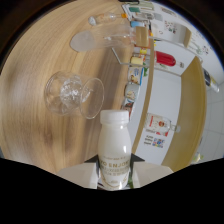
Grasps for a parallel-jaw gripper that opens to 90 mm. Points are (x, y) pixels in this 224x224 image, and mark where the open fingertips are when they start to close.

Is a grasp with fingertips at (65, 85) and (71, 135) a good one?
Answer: No

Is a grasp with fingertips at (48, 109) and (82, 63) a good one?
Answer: No

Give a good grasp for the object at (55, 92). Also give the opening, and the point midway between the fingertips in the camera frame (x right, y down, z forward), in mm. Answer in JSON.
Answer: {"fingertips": [[72, 121], [81, 68]], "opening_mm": 88, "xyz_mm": [-57, -27, 126]}

